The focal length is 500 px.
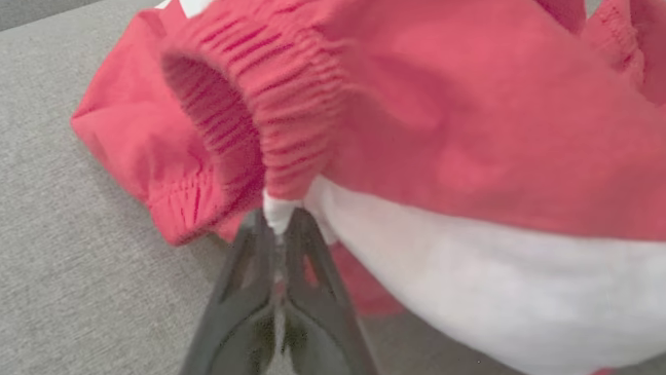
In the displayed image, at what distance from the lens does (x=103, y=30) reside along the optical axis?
27.8cm

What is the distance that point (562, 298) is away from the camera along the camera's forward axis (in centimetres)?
10.9

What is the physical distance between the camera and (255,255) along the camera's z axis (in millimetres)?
88

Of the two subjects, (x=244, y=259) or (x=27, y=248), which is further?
(x=27, y=248)

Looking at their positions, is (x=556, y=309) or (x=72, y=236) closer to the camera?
(x=556, y=309)

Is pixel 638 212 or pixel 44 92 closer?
pixel 638 212

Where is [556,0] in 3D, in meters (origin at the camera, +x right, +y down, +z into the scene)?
(0.076, -0.064, 0.178)

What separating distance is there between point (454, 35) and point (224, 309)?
2.82 inches

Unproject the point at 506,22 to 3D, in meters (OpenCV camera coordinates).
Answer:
(0.035, -0.034, 0.107)

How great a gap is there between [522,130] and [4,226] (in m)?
0.17

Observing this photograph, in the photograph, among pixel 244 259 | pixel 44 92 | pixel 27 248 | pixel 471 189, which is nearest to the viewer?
pixel 244 259

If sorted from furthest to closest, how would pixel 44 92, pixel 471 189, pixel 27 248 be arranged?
pixel 44 92 > pixel 27 248 > pixel 471 189

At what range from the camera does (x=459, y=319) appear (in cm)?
11.1

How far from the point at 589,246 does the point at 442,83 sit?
4.5 cm

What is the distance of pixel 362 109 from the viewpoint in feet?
0.33

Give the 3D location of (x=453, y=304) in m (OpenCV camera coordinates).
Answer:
(0.025, 0.025, 0.111)

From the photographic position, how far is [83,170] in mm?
193

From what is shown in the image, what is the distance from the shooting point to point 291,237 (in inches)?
3.68

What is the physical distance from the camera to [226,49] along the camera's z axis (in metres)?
0.09

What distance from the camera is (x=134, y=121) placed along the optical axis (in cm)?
16.2

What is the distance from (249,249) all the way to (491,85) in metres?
0.06

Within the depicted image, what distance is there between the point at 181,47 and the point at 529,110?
7.1cm
